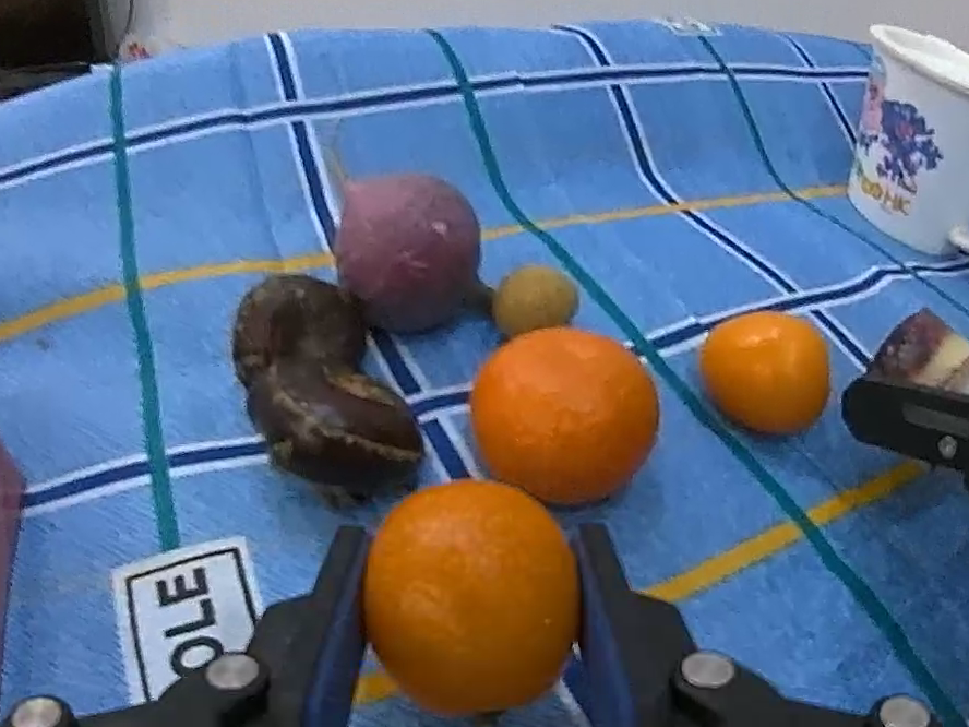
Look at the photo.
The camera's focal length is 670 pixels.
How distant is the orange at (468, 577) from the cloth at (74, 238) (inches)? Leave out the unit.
8.4
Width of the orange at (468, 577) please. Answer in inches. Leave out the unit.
1.3
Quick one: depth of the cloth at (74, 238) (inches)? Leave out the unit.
8.7
